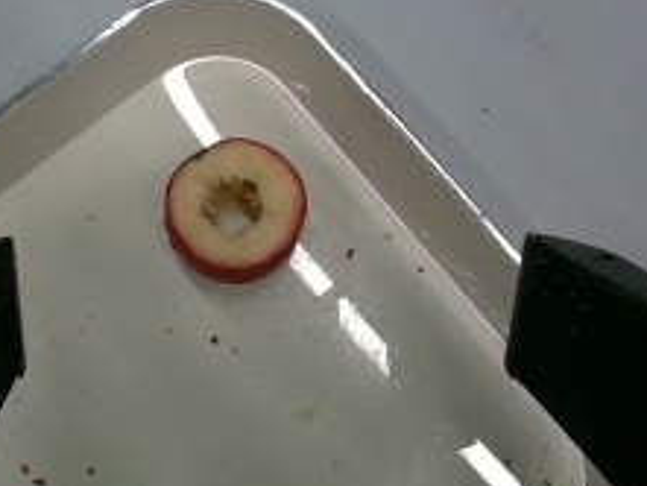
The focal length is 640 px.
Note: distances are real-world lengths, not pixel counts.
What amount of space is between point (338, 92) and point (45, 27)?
3.07 inches

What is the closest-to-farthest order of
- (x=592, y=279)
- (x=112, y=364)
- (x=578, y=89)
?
(x=592, y=279), (x=112, y=364), (x=578, y=89)

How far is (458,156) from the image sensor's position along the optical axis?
0.153m

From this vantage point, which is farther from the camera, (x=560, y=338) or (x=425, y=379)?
(x=425, y=379)

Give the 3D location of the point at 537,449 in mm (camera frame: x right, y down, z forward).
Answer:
(43, 42, 141)

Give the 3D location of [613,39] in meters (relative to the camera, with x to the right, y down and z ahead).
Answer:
(0.066, -0.048, 0.160)

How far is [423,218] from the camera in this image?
0.142 m

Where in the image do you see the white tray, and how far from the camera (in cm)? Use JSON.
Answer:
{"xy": [30, 95], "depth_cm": 12.9}

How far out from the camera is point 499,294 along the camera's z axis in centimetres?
13.8

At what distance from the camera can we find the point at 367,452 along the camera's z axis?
0.138 m

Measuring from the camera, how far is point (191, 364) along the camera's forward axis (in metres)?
0.138

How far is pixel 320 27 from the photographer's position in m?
0.156

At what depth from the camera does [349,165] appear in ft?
0.485

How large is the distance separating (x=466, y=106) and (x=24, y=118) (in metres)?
0.102

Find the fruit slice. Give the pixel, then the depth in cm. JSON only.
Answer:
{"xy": [232, 209], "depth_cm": 13.1}

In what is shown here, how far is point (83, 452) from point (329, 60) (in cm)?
10.0

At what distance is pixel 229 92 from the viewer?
0.149 metres

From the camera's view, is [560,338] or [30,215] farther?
[30,215]

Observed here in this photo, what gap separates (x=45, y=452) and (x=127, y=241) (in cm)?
5.0
